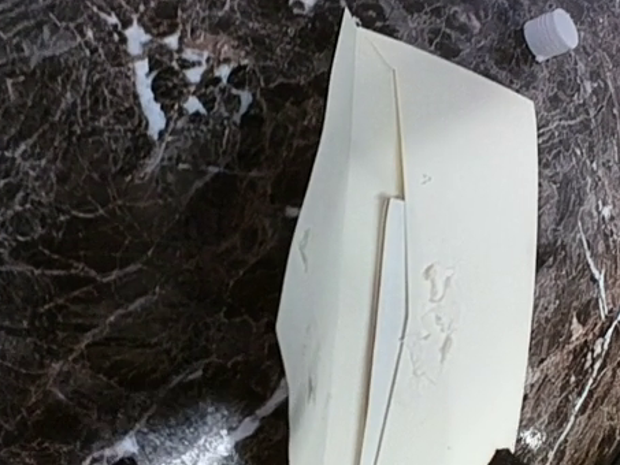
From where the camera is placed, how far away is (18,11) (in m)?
0.115

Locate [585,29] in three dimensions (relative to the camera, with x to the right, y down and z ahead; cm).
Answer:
(18.8, -13.8, 26.3)

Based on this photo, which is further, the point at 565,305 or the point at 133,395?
the point at 565,305

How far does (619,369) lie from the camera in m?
0.265

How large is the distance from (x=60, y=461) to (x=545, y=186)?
0.244 meters

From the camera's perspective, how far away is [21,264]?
0.382 feet

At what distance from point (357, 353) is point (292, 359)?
26 mm

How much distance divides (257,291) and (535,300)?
147 mm

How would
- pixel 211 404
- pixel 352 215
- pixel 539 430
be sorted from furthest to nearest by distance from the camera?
pixel 539 430 → pixel 352 215 → pixel 211 404

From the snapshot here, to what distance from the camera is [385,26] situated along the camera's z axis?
0.179 meters

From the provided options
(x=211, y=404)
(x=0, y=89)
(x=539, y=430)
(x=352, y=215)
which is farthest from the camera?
(x=539, y=430)

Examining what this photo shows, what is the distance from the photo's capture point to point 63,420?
11.9 centimetres

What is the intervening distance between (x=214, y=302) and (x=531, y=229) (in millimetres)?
157

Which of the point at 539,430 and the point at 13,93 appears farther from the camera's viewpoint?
the point at 539,430

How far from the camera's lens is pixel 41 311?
0.388 ft

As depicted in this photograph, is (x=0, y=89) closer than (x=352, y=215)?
Yes

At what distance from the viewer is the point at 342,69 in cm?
16.7

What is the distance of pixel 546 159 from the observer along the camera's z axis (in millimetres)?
226

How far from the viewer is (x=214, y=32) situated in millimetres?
146

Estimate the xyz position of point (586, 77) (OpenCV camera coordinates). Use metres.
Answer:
(0.179, -0.100, 0.256)

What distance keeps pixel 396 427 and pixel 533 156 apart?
14.5 centimetres

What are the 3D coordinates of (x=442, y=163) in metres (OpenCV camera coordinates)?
(0.053, -0.028, 0.183)

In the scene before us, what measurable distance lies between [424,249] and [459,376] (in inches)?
2.30
